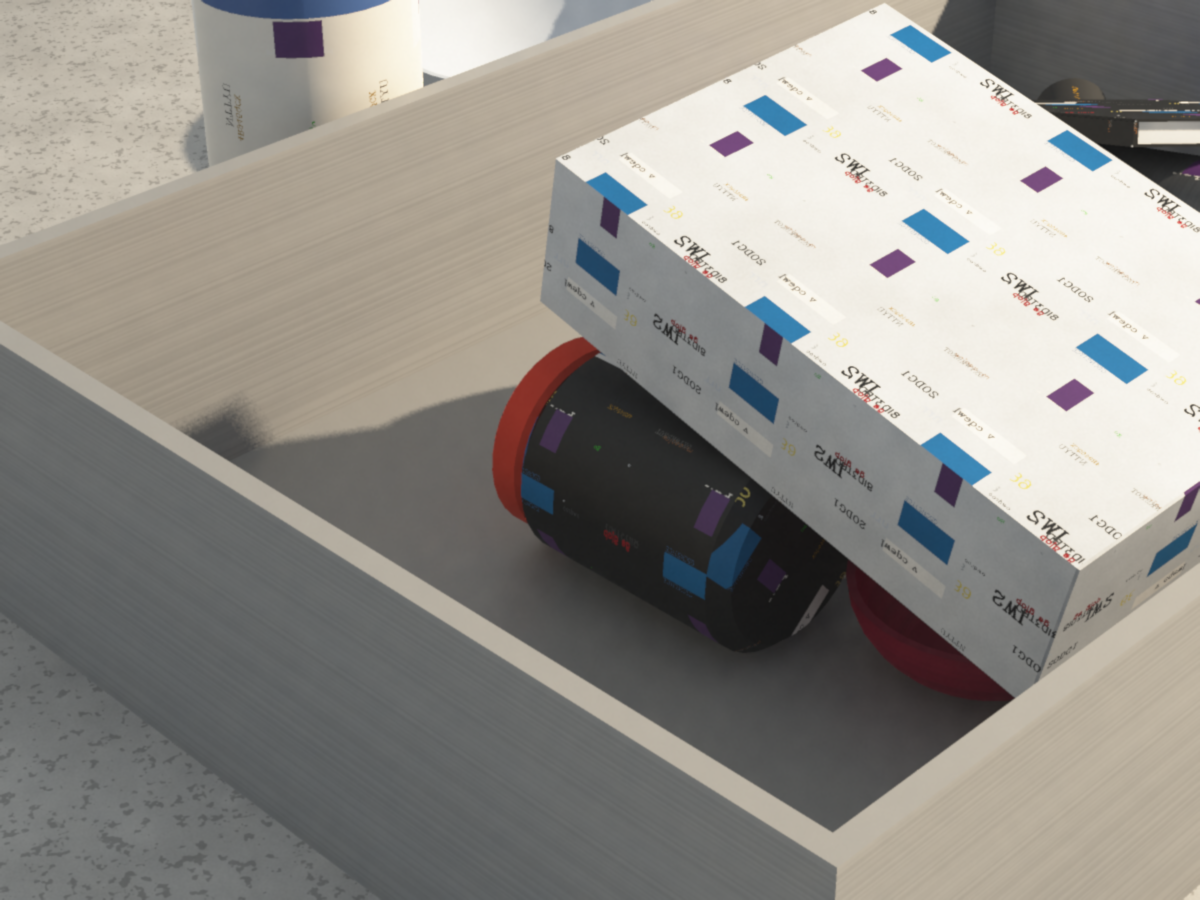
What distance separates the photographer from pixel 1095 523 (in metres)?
0.641

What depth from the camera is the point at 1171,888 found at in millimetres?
665

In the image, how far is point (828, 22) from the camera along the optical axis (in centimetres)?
104.4

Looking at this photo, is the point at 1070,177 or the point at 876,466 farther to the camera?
the point at 1070,177

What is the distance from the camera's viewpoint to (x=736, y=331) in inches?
27.50

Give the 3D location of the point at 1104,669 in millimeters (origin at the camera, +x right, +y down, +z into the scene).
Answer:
(126, 55, 575)

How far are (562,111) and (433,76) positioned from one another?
0.425 ft

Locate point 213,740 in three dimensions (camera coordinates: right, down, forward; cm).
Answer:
(-12.1, 9.1, 71.7)

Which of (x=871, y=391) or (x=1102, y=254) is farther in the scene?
(x=1102, y=254)

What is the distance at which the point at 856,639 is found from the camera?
2.557 feet

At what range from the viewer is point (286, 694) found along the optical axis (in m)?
0.670

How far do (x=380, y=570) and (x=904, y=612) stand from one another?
0.235m

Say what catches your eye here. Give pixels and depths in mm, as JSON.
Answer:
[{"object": "jar", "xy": [655, 504], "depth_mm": 744}]

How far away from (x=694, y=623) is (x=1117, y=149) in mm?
263

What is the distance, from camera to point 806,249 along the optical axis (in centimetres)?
71.2

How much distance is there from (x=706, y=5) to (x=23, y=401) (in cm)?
38.4

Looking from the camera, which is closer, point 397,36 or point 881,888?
point 881,888

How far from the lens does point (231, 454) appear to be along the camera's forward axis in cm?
87.8
